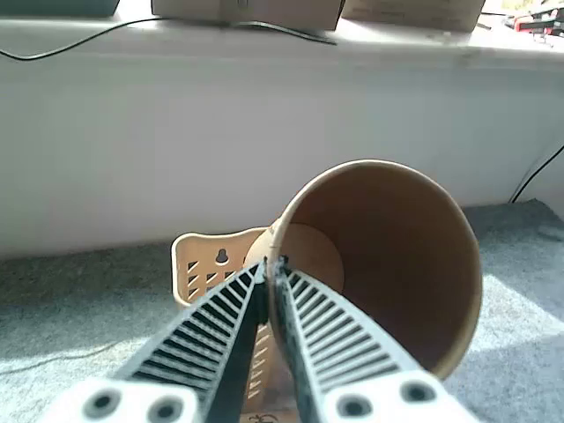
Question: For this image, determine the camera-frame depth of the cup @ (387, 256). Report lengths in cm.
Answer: 19.5 centimeters

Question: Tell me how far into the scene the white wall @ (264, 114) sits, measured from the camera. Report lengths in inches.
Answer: 18.6 inches

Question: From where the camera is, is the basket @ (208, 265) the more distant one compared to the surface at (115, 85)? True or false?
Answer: false

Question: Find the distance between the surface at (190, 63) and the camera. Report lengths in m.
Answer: 0.407 meters

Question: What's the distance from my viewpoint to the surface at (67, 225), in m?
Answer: 0.480 meters

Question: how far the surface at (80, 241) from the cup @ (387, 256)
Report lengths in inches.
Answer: 16.9 inches

